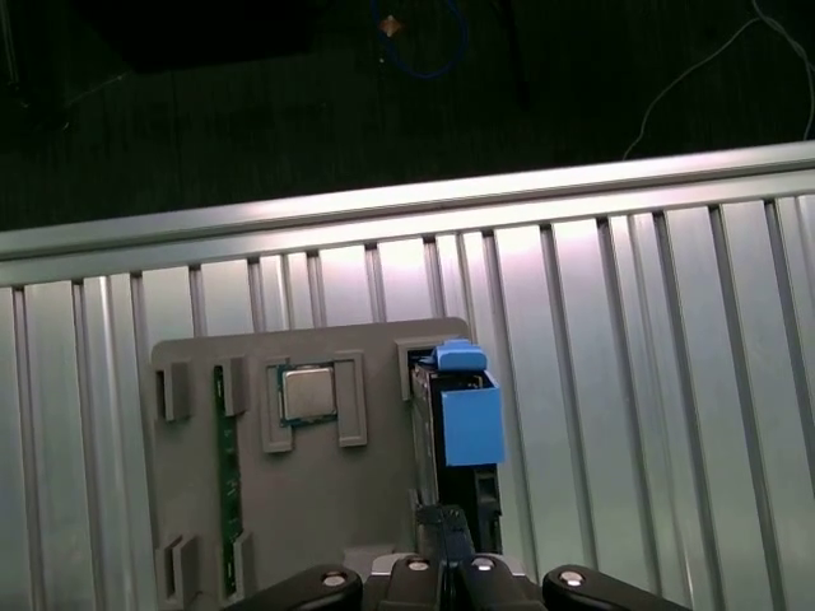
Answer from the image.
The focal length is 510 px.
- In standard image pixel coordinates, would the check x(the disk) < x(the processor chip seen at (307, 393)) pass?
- no
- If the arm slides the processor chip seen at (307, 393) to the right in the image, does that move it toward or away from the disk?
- toward
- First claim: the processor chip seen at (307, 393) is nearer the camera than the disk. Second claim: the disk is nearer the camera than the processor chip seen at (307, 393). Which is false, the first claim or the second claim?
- the first claim
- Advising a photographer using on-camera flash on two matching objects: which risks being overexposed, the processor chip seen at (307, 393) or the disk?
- the disk
